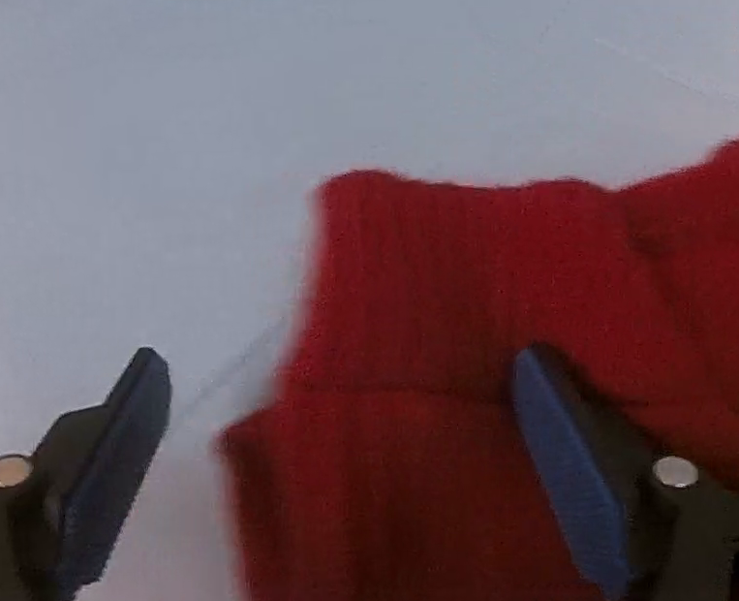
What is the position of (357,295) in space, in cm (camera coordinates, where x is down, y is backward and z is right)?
(-0.1, -11.9, -0.2)

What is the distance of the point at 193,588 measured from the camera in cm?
11.9

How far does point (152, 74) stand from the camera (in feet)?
0.592

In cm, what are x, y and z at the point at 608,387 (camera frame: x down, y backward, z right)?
(1.8, -11.0, 4.6)

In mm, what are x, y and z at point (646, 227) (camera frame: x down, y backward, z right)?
(-15, -127, 64)

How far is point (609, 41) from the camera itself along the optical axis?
174 mm

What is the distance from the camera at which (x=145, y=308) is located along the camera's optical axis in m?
0.147

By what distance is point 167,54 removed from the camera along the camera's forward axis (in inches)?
7.23

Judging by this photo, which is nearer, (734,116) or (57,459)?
(57,459)

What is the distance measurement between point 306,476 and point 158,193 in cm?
9.8

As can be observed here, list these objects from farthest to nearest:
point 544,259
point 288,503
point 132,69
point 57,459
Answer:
point 132,69, point 544,259, point 288,503, point 57,459

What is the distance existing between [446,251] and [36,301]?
112 millimetres

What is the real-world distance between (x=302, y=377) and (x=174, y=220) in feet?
0.235

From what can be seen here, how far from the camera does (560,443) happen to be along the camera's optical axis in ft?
0.297

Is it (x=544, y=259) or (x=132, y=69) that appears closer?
(x=544, y=259)

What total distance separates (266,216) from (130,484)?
87 mm

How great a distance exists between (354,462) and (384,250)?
4.4cm

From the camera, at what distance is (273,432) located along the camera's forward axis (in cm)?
11.0

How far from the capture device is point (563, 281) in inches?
4.74

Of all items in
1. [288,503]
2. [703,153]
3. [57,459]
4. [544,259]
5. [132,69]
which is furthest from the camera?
[132,69]

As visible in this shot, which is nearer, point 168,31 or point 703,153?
point 703,153

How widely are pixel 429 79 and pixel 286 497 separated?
0.417 ft

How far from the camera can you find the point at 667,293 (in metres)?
0.118
